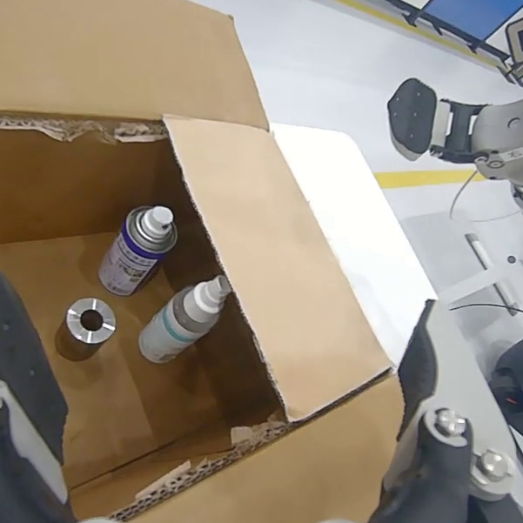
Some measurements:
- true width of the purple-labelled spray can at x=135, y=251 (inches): 1.6
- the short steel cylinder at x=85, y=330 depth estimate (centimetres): 32.3
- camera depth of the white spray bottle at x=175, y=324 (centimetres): 32.9
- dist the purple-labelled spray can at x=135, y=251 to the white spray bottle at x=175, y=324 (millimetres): 68
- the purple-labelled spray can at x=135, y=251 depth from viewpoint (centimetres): 33.6
